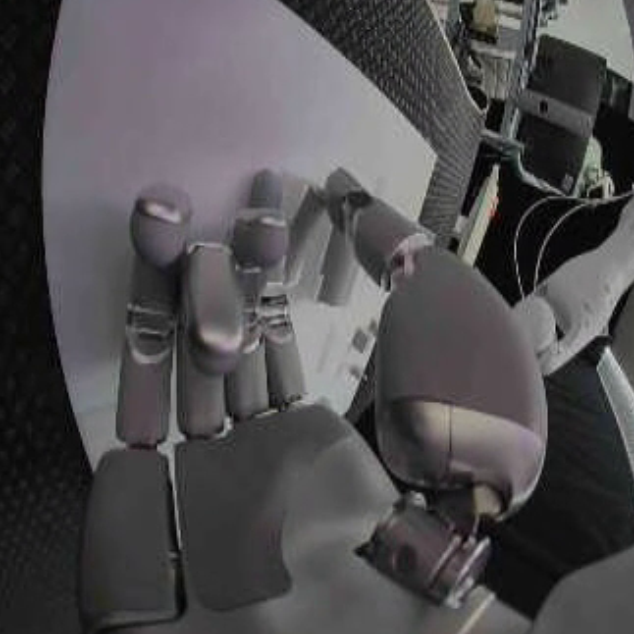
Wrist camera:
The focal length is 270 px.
point (108, 348) distance to camera = 4 inches
real distance the white task board at (177, 79) to point (434, 89) = 11 inches
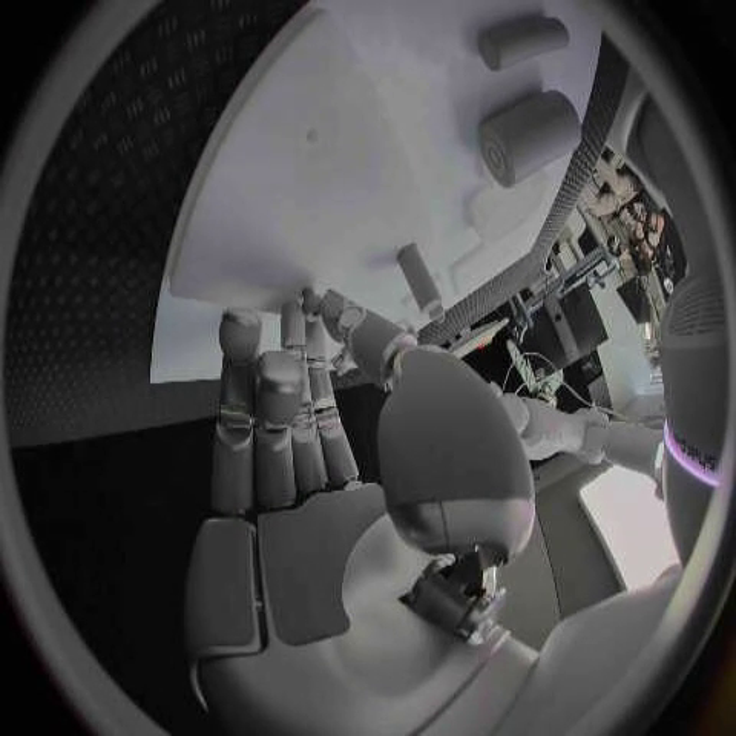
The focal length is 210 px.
the small grey peg at (416, 275) distance to camera = 5 inches
real distance point (247, 253) to the small grey peg at (416, 275) = 4 inches
